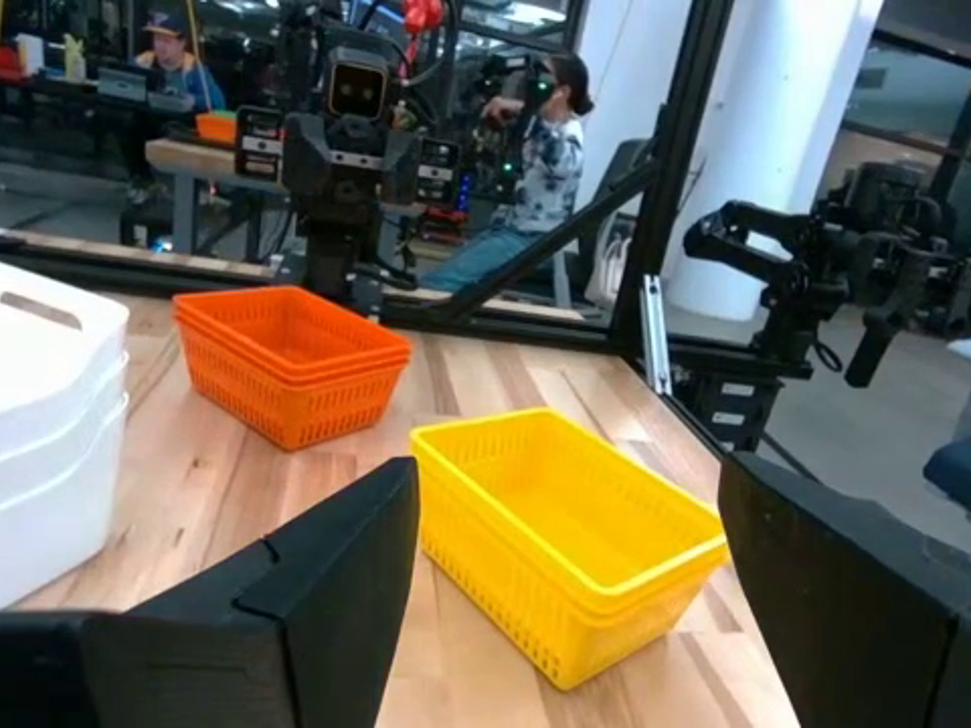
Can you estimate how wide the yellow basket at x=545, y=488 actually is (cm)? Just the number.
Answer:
15.8
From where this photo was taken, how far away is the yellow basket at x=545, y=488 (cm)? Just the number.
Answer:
42.7
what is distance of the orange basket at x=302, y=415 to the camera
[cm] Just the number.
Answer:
44.6
